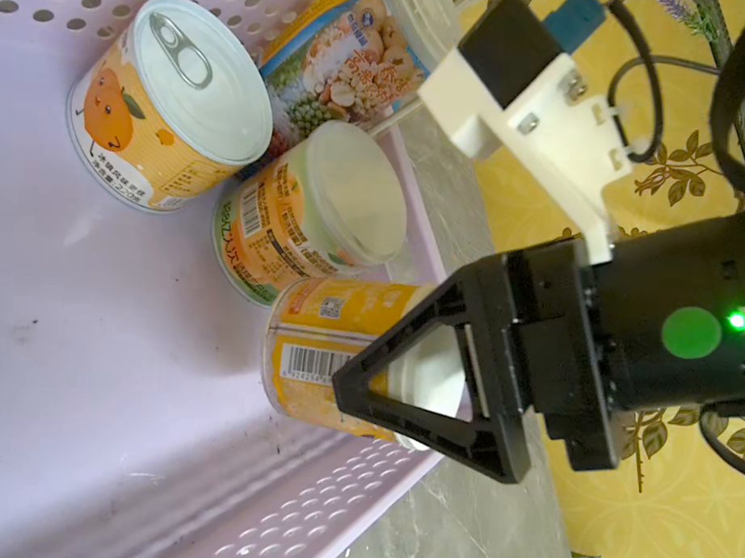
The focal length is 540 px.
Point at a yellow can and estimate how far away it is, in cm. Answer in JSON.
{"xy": [167, 105], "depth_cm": 23.3}
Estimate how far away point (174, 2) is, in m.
0.245
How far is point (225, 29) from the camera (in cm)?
26.8
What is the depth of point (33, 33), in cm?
24.3
